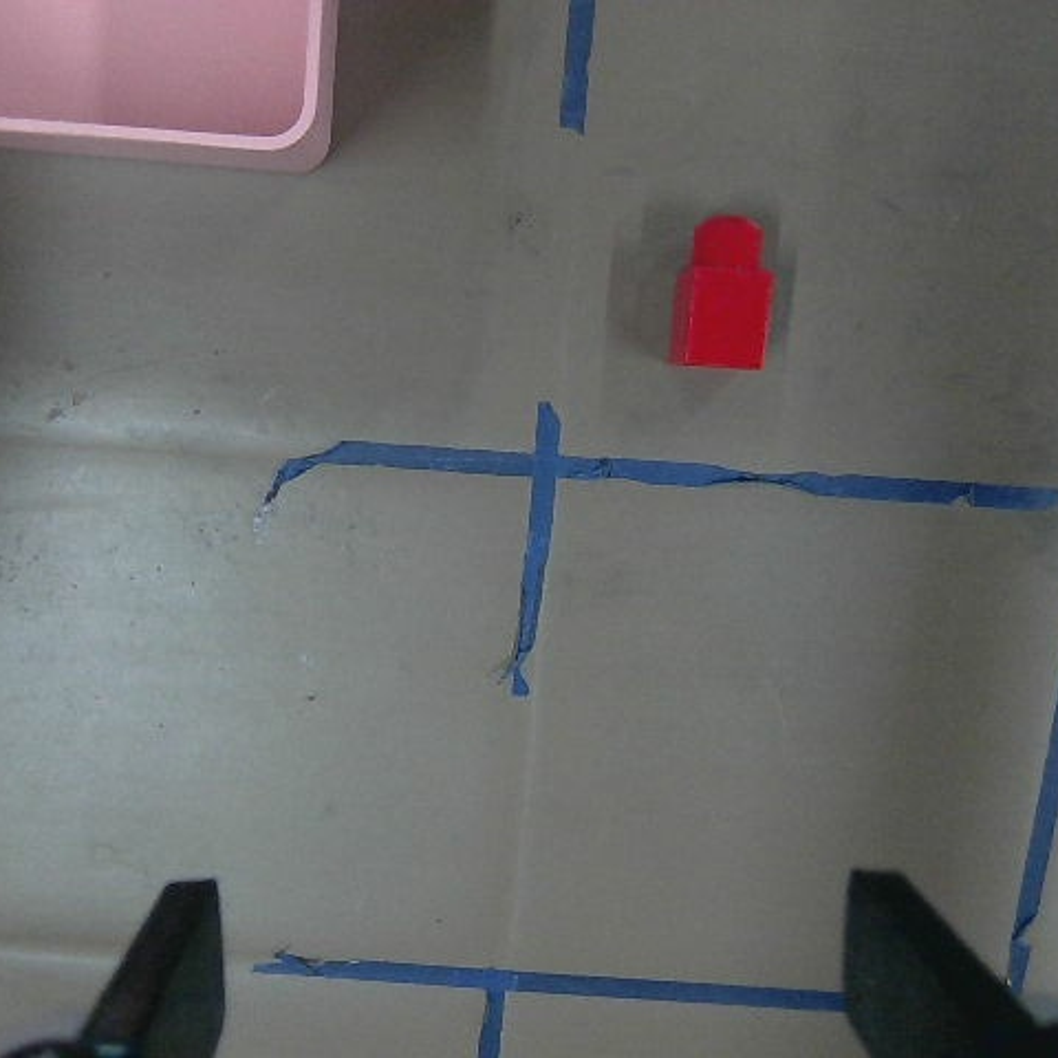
Planning a pinch grasp on the small red plastic brick: how wide is it? Tell me briefly.
=> 1.4 inches or so.
How long is the small red plastic brick from one end to the other? Tell me briefly.
=> around 2.3 inches
how far away is the small red plastic brick from the camera in this shot
Tell me briefly.
=> Approximately 15.3 inches.
